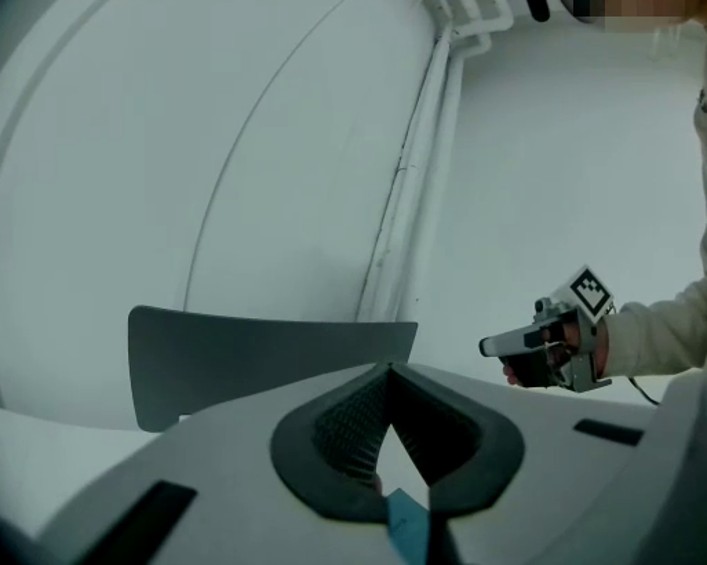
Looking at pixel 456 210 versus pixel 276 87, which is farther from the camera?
pixel 456 210

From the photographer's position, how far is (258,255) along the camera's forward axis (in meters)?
0.473

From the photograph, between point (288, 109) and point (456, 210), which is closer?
point (288, 109)

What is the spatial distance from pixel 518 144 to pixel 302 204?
1.182 metres

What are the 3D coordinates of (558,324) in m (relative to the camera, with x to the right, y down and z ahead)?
(0.246, 0.058, 0.180)

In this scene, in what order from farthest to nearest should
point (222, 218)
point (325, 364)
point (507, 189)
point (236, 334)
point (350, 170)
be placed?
point (507, 189)
point (350, 170)
point (325, 364)
point (222, 218)
point (236, 334)

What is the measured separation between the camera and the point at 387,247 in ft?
2.201

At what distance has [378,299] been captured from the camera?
0.679 m

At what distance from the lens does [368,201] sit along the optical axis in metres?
0.676

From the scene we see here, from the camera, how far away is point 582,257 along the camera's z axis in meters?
0.564

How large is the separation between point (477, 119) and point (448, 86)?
27.7 cm

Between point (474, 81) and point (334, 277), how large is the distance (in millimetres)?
1751

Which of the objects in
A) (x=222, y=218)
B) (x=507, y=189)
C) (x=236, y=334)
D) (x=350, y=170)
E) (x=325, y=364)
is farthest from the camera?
(x=507, y=189)

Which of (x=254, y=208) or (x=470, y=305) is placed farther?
(x=470, y=305)

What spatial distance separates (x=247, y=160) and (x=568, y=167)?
4.395ft

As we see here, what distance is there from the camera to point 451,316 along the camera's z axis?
2.821ft

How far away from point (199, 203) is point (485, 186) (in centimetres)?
114.0

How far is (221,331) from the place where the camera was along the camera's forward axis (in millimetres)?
331

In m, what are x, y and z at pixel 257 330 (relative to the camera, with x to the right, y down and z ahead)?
(-0.178, 0.088, 0.374)

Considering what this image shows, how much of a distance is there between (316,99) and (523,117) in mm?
1228

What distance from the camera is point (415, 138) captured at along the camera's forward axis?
690mm

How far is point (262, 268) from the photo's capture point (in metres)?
0.487

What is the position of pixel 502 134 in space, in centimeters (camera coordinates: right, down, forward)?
(82.5, -84.9, 82.5)
